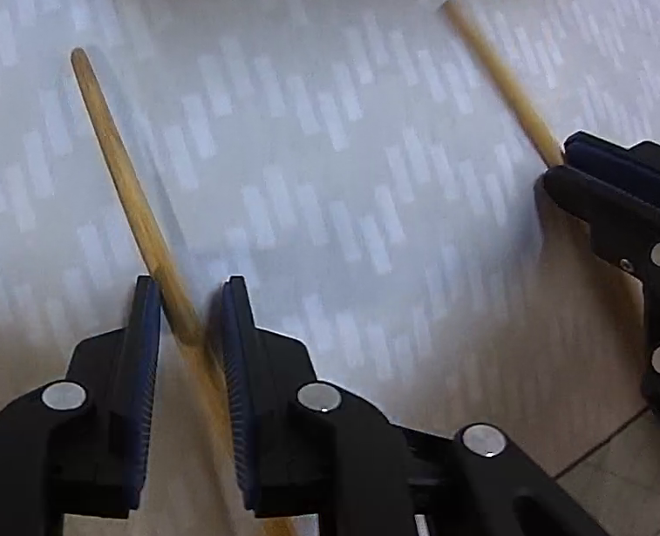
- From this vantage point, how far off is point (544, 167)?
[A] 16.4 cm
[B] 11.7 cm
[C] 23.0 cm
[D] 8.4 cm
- A
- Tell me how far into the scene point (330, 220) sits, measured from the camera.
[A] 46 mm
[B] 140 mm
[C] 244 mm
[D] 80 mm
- B
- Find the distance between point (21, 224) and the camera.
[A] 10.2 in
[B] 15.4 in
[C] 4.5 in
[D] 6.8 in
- C
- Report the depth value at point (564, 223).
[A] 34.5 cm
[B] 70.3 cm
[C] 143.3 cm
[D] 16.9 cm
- D
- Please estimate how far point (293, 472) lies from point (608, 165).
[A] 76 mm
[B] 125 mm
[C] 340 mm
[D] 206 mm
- B
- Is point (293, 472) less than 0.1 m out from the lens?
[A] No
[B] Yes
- B
